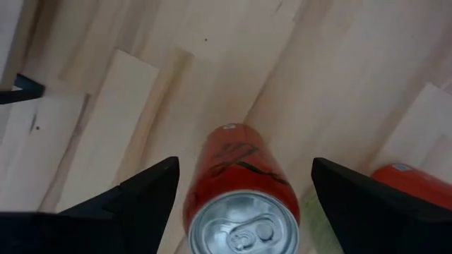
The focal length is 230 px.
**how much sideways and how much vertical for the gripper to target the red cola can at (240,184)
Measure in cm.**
left 0.4 centimetres; down 0.4 centimetres

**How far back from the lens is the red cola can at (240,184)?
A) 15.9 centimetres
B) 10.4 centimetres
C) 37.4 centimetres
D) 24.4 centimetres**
B) 10.4 centimetres

